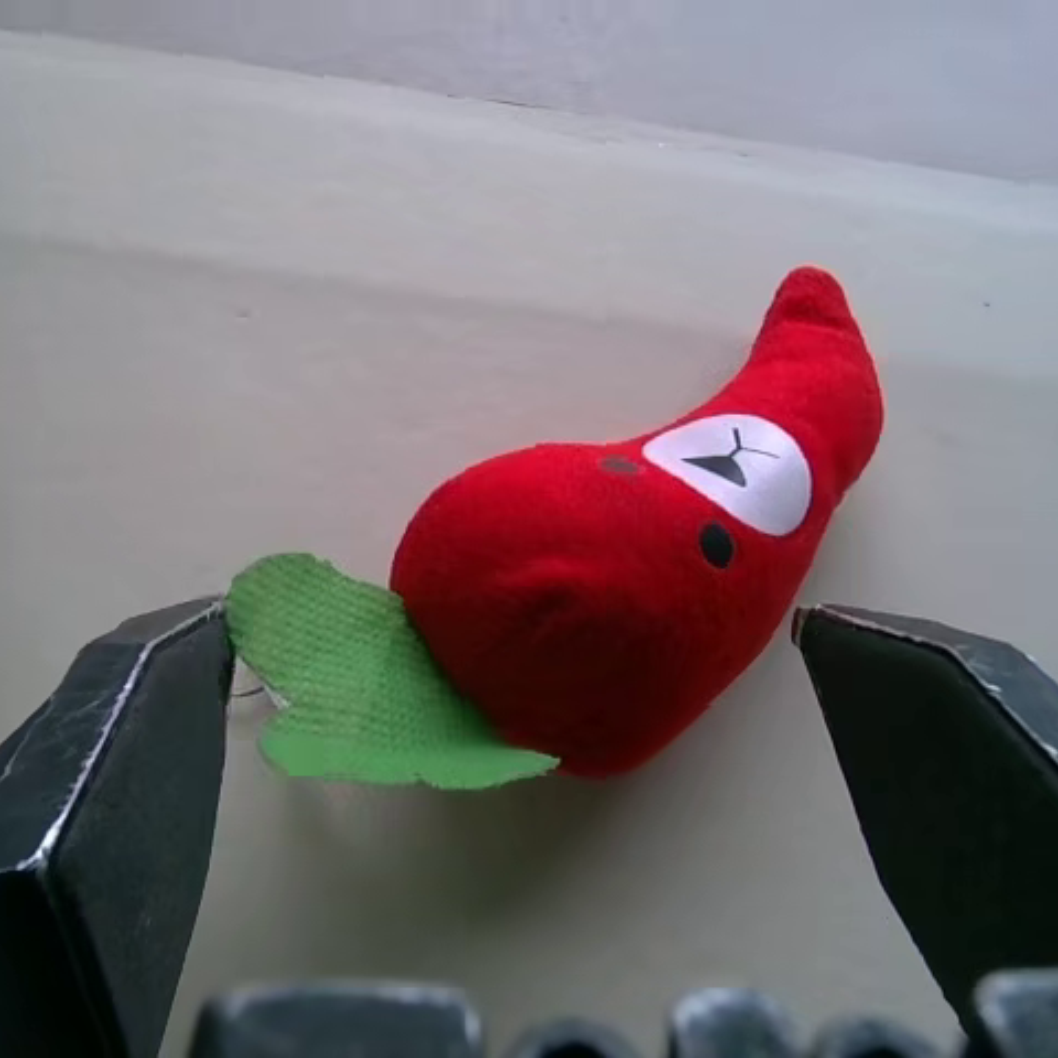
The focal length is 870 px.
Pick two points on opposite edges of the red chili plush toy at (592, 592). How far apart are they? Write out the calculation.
True size ≈ 4.3 cm
Edges: (516, 453), (671, 737)
Size in the image = √((671 − 516)² + (737 − 453)²) = 324 px
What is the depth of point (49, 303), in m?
0.152
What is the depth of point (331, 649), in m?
0.105
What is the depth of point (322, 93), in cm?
18.2
